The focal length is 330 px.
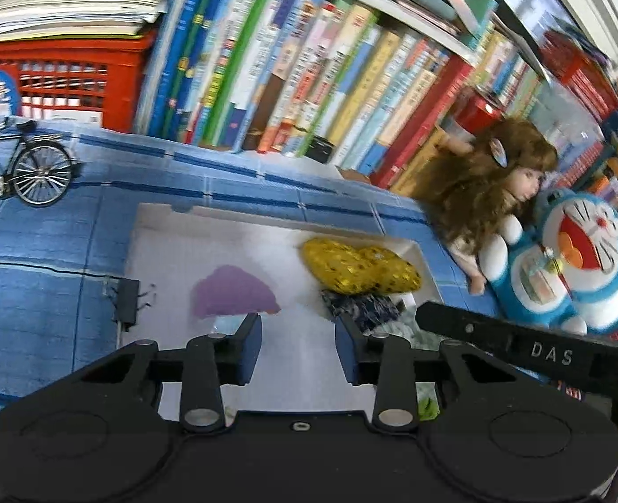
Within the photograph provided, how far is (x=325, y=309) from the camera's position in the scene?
0.292 metres

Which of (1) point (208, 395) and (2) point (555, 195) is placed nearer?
(1) point (208, 395)

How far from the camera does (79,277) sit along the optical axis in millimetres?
210

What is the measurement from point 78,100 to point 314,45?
0.251m

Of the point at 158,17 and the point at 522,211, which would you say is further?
the point at 522,211

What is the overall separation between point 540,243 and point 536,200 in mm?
86

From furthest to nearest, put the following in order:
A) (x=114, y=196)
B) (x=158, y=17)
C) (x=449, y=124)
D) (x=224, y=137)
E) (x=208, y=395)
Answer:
(x=449, y=124)
(x=224, y=137)
(x=114, y=196)
(x=158, y=17)
(x=208, y=395)

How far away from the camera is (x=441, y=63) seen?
0.346 m

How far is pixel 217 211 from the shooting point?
0.271 meters

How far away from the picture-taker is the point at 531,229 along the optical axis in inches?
16.90

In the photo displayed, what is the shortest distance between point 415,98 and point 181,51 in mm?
295

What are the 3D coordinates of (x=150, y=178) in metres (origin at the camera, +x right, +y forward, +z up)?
(-0.157, 0.297, 0.072)

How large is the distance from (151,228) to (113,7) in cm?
19.1

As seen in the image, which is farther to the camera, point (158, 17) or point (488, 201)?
point (488, 201)

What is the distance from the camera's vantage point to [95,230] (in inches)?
9.38

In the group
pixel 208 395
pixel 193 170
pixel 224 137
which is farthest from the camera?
pixel 224 137

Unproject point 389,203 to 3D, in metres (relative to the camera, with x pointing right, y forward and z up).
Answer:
(0.113, 0.455, 0.068)

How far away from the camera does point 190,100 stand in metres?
0.301

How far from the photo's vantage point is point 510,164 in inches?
14.53

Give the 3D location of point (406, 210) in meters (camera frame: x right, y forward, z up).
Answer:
(0.141, 0.465, 0.059)

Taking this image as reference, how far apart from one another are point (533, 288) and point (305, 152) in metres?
0.367

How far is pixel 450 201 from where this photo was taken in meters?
0.422

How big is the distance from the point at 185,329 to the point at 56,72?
26.5 cm
